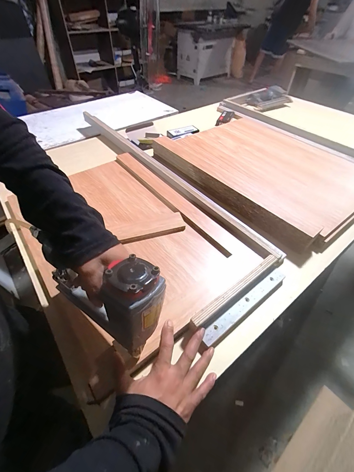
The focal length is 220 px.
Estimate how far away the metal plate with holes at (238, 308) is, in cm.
41.1
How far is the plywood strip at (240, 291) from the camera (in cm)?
42.2
